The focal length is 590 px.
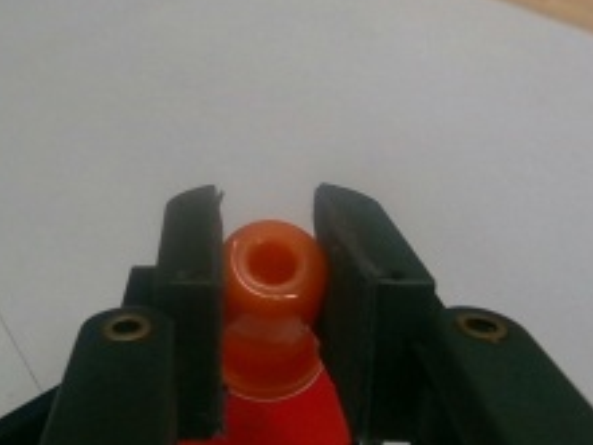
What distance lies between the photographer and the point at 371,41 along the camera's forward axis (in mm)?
301

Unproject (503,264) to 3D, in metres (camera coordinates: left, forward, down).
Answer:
(-0.067, 0.203, 0.013)

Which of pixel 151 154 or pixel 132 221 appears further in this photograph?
pixel 151 154

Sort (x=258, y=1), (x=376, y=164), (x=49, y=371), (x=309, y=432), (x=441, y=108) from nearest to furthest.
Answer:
(x=309, y=432), (x=49, y=371), (x=376, y=164), (x=441, y=108), (x=258, y=1)

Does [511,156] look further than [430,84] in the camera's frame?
No

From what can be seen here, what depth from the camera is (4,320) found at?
18.0 centimetres

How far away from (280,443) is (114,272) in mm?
85

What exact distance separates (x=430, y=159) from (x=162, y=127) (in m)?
0.113

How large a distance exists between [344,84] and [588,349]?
0.490 ft

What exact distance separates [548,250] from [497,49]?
0.129m

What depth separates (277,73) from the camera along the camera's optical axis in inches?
11.02

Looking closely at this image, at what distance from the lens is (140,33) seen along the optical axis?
305mm

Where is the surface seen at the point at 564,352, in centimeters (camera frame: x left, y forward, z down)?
(-7.6, 18.0, 3.7)

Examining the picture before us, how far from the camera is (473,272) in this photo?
200mm

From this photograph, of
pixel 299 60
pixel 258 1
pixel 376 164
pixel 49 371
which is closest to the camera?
pixel 49 371

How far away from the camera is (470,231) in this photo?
8.36 inches

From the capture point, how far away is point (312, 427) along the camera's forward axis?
0.488ft

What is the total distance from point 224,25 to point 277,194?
134mm

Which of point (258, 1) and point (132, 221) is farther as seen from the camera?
point (258, 1)

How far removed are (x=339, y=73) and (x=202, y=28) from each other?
8.4cm

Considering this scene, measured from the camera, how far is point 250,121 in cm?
25.3

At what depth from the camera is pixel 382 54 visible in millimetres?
291

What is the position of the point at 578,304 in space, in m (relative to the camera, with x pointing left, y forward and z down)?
(-0.085, 0.192, 0.025)
